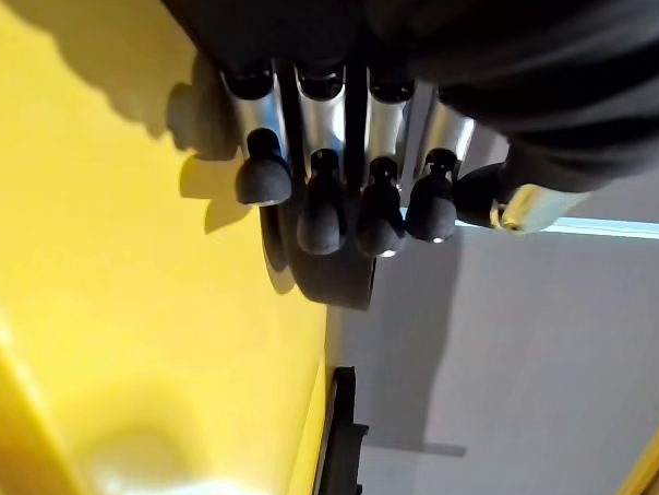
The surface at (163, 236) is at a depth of 79 mm.
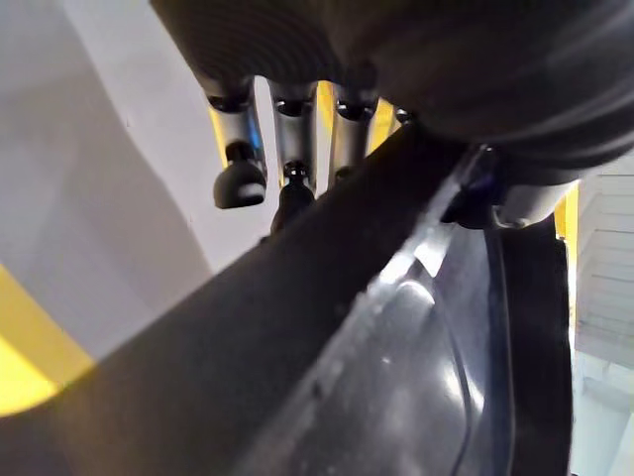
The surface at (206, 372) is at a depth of 45 mm.
